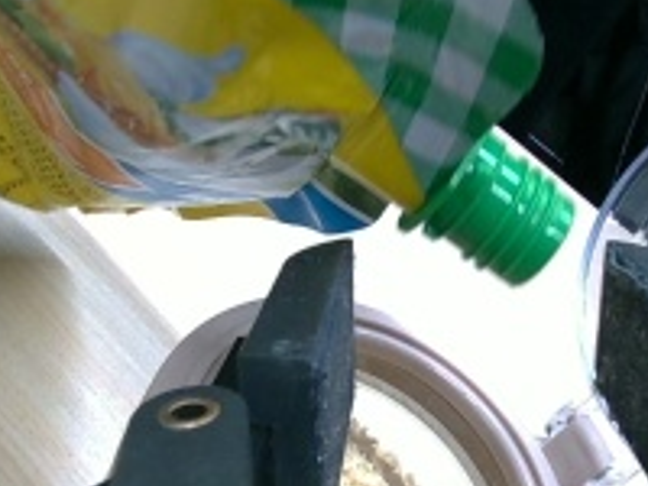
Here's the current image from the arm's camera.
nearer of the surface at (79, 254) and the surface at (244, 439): The surface at (244, 439)
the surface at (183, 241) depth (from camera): 0.287 meters
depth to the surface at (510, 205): 0.105 meters
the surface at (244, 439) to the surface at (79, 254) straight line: 0.209 meters
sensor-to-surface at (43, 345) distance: 0.225 meters
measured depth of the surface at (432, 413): 0.144 meters
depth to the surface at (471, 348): 0.319 meters
